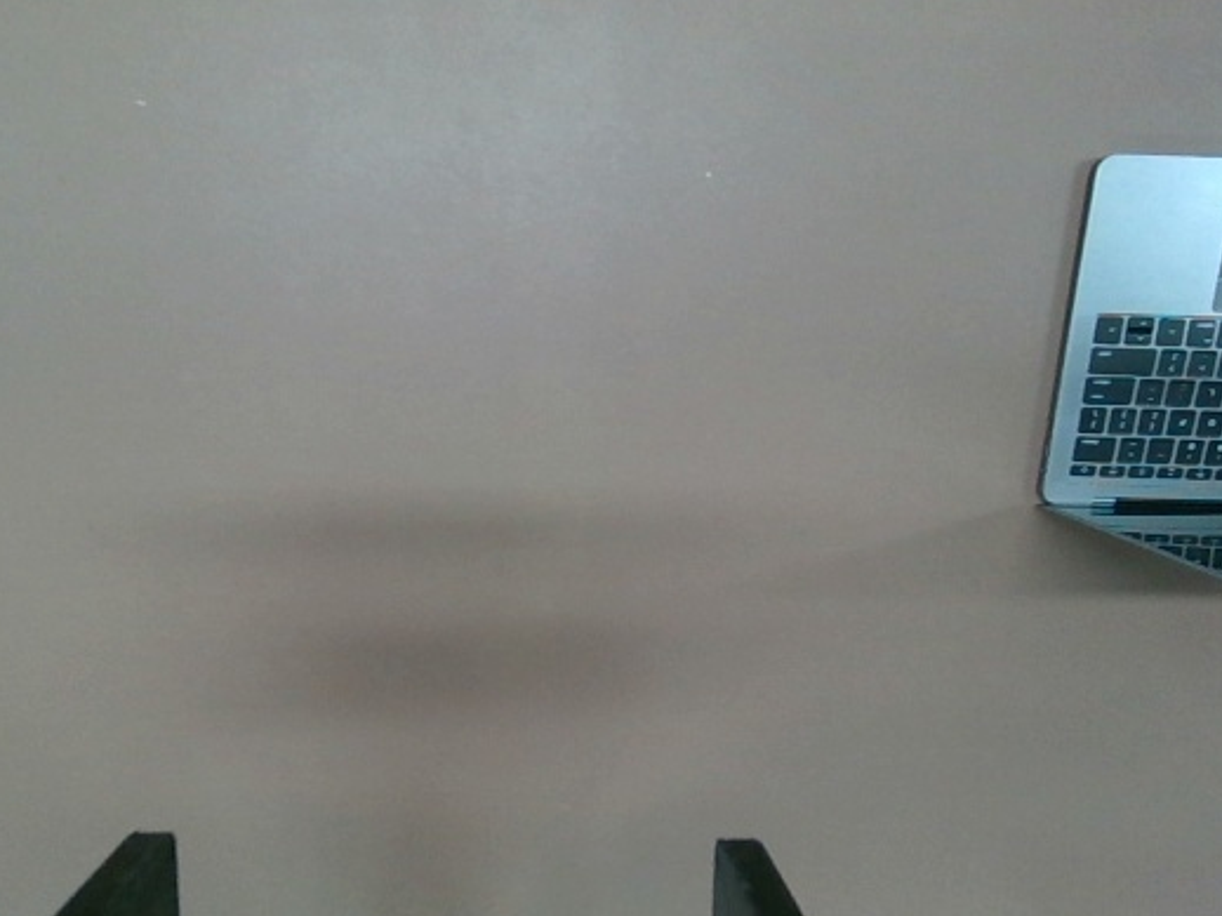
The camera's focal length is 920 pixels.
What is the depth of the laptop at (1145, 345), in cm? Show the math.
True span ~ 23.7 cm
Edge pixels: (1145, 156), (1145, 547)
Span in pixels = 547 - 156 = 391 px
Distance = focal length * true span / span in pixels = 920 * 23.7 / 391 = 55.8 cm
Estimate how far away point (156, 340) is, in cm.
54.8
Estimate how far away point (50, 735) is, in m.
0.607
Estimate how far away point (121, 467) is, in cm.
56.5
